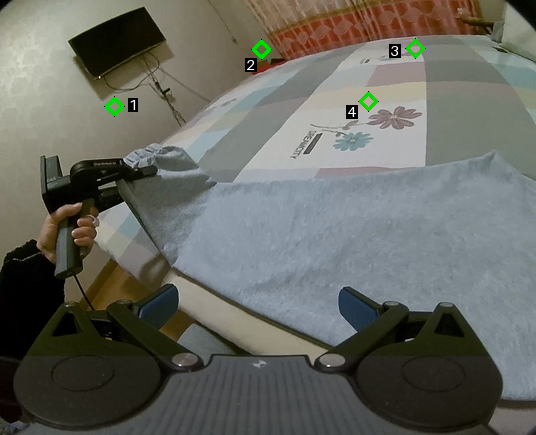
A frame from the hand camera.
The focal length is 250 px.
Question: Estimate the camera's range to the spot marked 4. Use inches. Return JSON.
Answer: {"estimate_in": 19.0}

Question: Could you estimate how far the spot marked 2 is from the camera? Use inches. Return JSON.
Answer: {"estimate_in": 91.7}

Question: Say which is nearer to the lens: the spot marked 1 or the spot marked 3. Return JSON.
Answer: {"estimate": "spot marked 3"}

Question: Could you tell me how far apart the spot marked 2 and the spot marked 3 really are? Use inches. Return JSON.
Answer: {"estimate_in": 86.8}

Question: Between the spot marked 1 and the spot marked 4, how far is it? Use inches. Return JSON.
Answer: {"estimate_in": 67.3}

